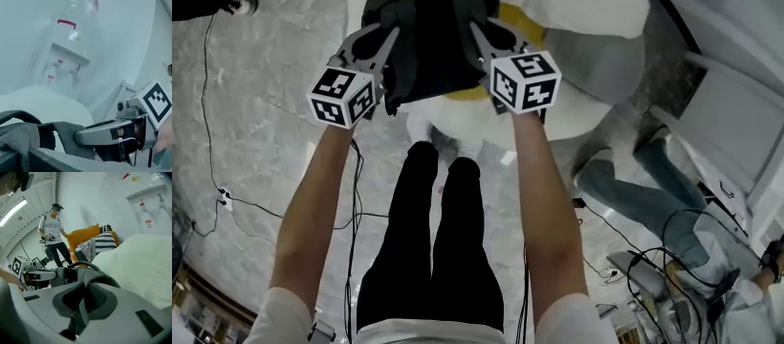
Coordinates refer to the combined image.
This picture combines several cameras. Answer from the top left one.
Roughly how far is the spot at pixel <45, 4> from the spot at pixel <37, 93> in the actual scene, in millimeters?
~694 millimeters
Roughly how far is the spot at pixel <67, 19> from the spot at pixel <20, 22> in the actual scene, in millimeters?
~347 millimeters
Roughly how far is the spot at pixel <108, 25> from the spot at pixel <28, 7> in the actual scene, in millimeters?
~730 millimeters
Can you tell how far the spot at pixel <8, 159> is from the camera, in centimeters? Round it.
About 6 centimeters.
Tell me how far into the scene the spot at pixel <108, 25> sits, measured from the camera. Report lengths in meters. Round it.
That's 1.08 meters.
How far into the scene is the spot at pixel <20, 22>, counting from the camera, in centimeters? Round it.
Around 65 centimeters.
